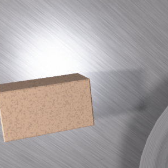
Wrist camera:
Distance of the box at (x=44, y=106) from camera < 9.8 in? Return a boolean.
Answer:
True
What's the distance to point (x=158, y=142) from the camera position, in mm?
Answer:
About 228 mm
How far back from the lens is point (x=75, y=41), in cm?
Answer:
About 20.9 cm
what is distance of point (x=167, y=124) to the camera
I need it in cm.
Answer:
About 22.7 cm
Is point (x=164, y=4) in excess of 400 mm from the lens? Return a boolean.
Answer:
False
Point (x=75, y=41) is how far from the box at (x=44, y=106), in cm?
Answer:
About 6.1 cm
